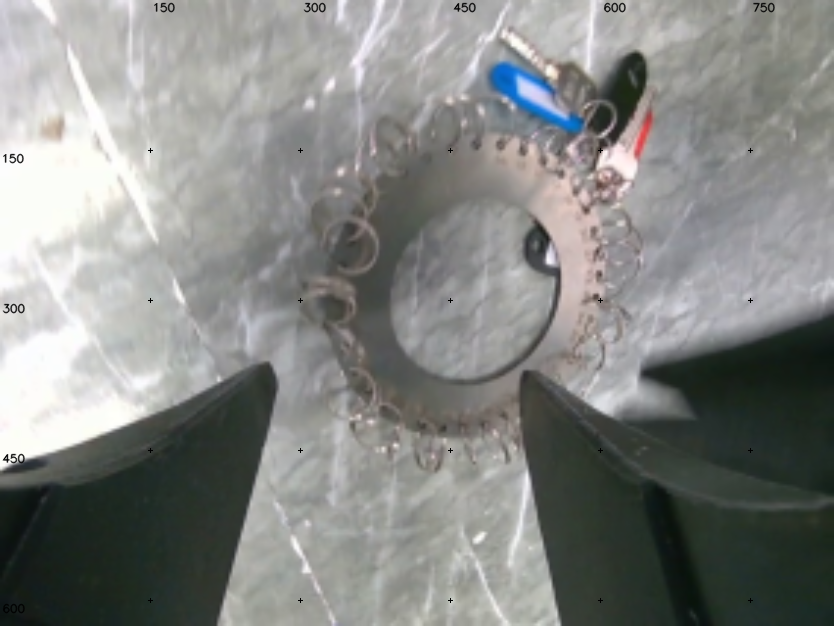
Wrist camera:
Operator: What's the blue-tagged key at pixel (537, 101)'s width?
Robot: 0.7 in
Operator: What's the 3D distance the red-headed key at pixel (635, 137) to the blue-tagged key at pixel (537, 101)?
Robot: 2.3 in
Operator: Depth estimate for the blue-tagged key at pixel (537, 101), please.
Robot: 8.7 in
